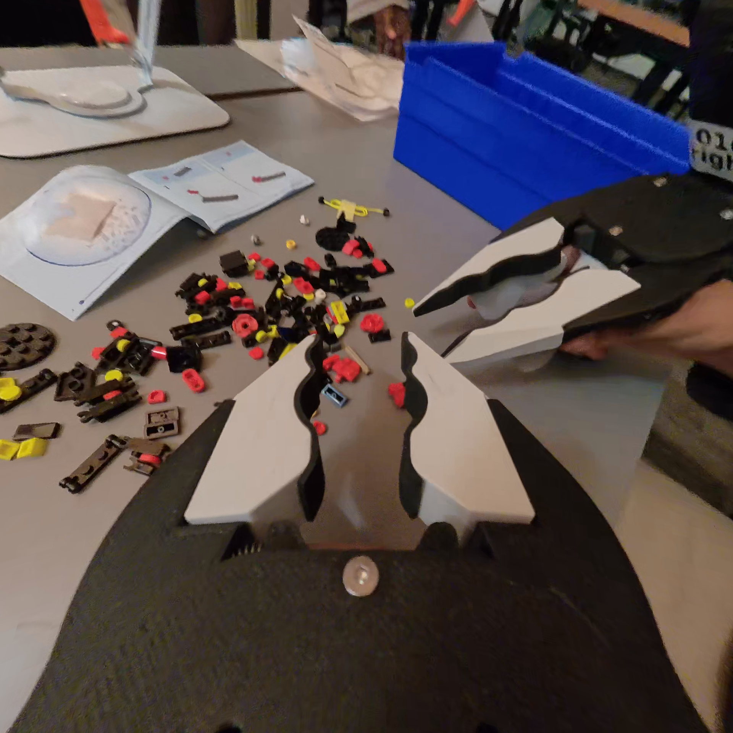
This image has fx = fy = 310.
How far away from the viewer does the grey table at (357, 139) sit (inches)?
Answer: Relative to the camera, the grey table at (357, 139) sits at a depth of 16.0 inches.
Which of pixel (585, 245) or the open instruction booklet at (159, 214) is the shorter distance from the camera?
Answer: Of pixel (585, 245) and the open instruction booklet at (159, 214), nearest the camera position is pixel (585, 245).
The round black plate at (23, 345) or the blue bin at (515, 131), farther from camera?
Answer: From the camera's viewpoint, the farther of the round black plate at (23, 345) and the blue bin at (515, 131) is the blue bin.
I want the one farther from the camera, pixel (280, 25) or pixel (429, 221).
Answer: Between pixel (429, 221) and pixel (280, 25), the one that lies farther from the camera is pixel (280, 25).
